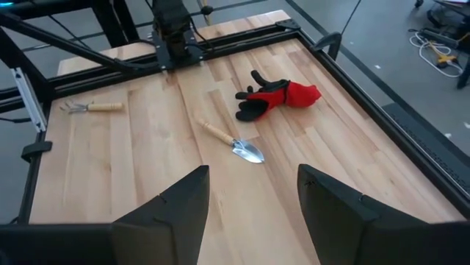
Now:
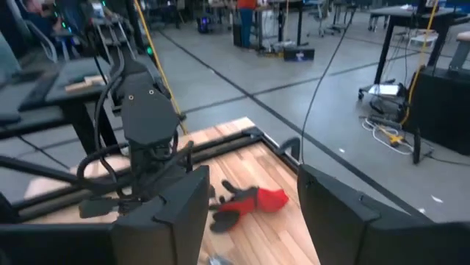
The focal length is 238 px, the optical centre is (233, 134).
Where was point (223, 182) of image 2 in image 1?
[252, 72]
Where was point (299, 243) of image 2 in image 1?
[324, 138]
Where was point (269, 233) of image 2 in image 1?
[295, 128]
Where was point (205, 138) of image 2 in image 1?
[235, 29]
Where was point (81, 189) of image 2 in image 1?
[112, 72]
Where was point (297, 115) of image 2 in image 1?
[336, 23]
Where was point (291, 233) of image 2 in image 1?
[317, 130]
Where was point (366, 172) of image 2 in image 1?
[399, 92]
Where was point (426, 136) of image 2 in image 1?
out of view
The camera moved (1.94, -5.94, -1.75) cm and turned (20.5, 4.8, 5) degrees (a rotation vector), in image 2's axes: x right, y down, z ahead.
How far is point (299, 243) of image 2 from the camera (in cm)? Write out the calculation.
In image 1: (324, 138)
Lens distortion: small
With the camera's turn undone = (324, 138) rotated by (-20.5, -4.8, -5) degrees = (311, 218)
Parallax in y = 218 - 243 = -25 px
Pixels from centre = 218 - 134 = 84 px
Depth = (focal length * move down - pixels from centre * move ahead) / parallax = (238 * (-5.94) - 84 * (-1.75)) / (-25) = (-1413.72 - (-147)) / (-25) = -1266.72 / (-25) = 50.7 cm
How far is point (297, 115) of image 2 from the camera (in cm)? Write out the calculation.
In image 1: (336, 23)
Lens distortion: small
With the camera's turn undone = (336, 23) rotated by (-20.5, -4.8, -5) degrees = (299, 110)
Parallax in y = 110 - 115 = -5 px, too small to triangulate
Estimated depth ~ 280.8 cm
